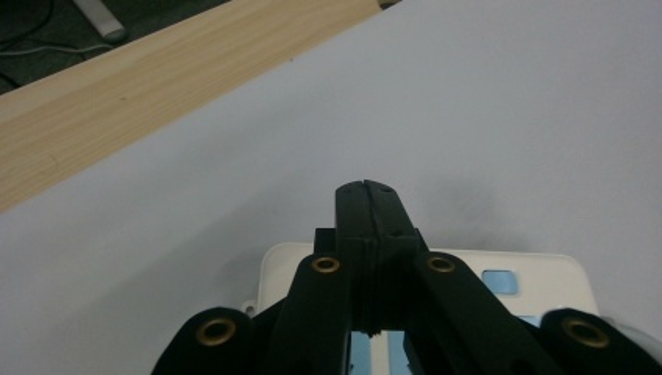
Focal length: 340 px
(1) So how far away from us is point 489,58 in this picture, in millimetres? Format: JSON
Solution: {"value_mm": 274}
(2) Please report the distance between the lens and point 427,342. Give it in millimetres. Format: JSON
Solution: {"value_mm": 68}
(3) Q: distance between point 91,35 and point 489,58, in millimetres? Format: JSON
Solution: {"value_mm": 850}
